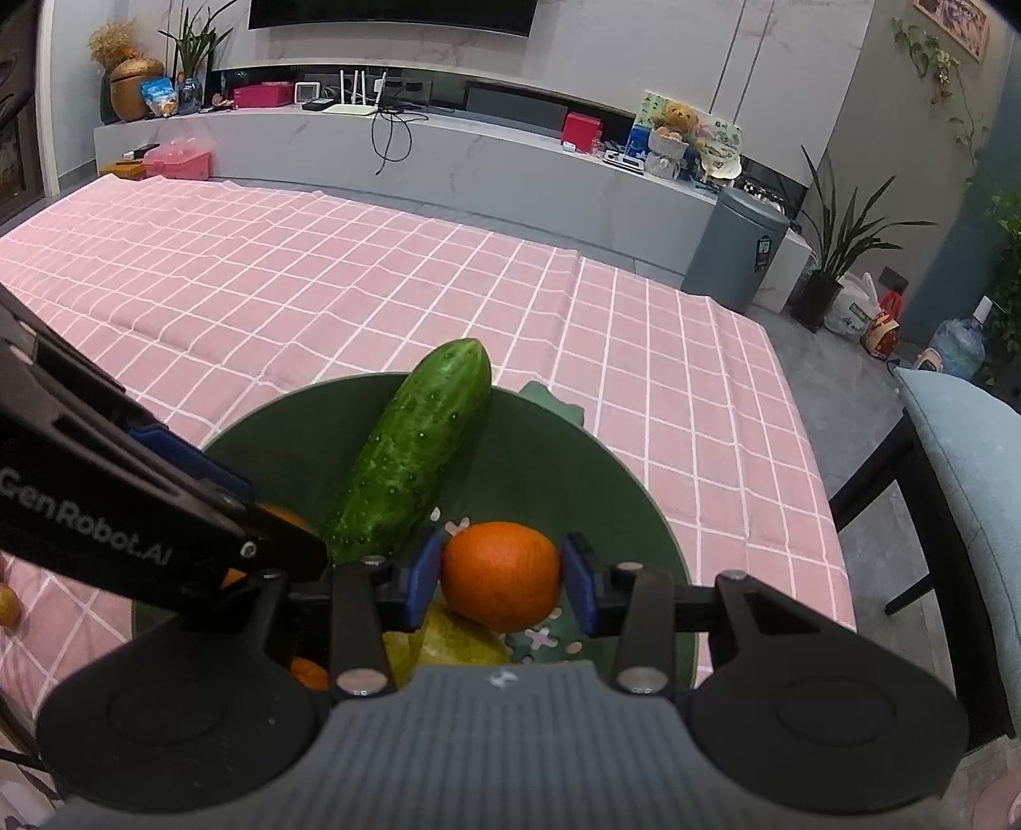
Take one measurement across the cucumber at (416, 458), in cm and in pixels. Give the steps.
True size ≈ 3.3 cm
Endpoints: (371, 432), (445, 476)
Apparent size = sqrt((445 - 371)^2 + (476 - 432)^2) = 86 px
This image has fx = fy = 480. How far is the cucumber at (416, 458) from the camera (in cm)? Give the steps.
Depth = focal length * true size / apparent size = 480 * 3.3 / 86 = 18.4 cm
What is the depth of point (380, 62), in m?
1.43
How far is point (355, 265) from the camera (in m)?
0.42
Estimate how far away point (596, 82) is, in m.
1.39
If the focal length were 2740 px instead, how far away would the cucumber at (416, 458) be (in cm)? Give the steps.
Depth = focal length * true size / apparent size = 2740 * 3.3 / 86 = 105.1 cm
